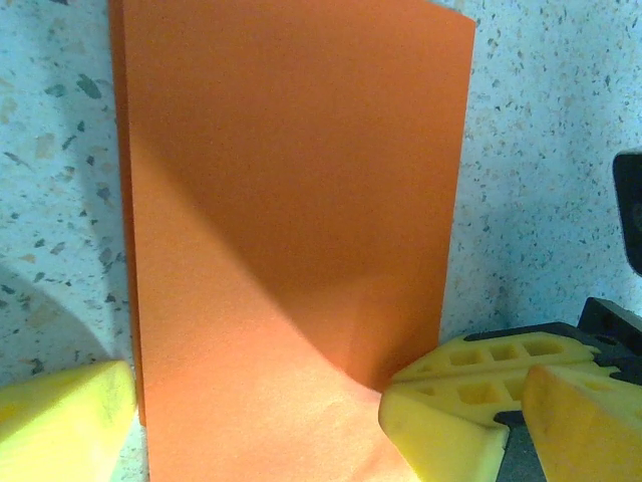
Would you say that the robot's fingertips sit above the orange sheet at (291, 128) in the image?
No.
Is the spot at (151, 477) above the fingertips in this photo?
No.
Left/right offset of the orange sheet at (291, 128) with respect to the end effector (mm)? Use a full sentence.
In the left-right direction, the orange sheet at (291, 128) is displaced from the claw by 10 mm left.
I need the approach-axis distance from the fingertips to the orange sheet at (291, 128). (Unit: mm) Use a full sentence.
Along where the gripper points, the separation between its tips and the orange sheet at (291, 128) is 36 mm.
